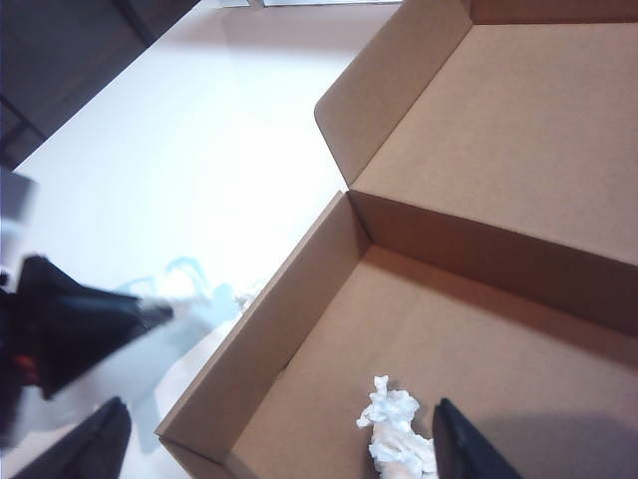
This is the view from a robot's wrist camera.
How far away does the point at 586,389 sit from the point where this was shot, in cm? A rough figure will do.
Estimated at 23 centimeters.
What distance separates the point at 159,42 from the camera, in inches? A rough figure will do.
32 inches from the camera.
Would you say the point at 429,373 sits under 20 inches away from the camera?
Yes
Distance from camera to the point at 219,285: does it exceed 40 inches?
No
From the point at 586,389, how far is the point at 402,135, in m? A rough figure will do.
Best guess: 0.19 meters.
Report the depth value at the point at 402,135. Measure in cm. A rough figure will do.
31 centimeters or so.
